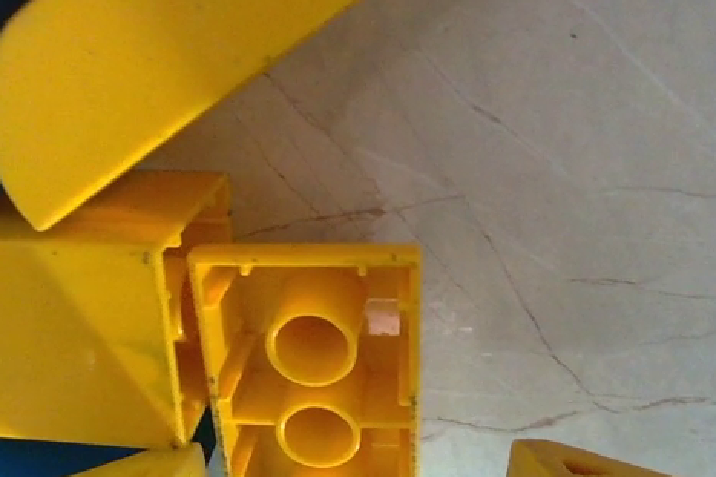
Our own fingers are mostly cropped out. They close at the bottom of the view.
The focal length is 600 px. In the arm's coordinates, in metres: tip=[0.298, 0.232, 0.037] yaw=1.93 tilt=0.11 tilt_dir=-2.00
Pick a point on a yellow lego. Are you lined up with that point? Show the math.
Yellow lego: pixel (310, 328)
Spot straight below the gripper: (356, 461)
Error right in the image ≈ -0.007 m
Error up in the image ≈ 0.021 m
Image right, in the arm's axes = (cos(yaw), sin(yaw)) = (cos(1.93), sin(1.93)) = (-0.352, 0.936)
Image up, in the arm's axes = (-sin(yaw), cos(yaw)) = (-0.936, -0.352)
Move = error right · image right + error up · image up = -0.007 · (-0.352, 0.936) + 0.021 · (-0.936, -0.352) = (-0.017, -0.014) m
Target = tip + move = (0.298, 0.232) + (-0.017, -0.014) = (0.281, 0.218) m
Distance to move = √((-0.017)² + (-0.014)²) = 0.022 m
Lined up (within 0.02 m)? 0.022 ≥ 0.02, so no
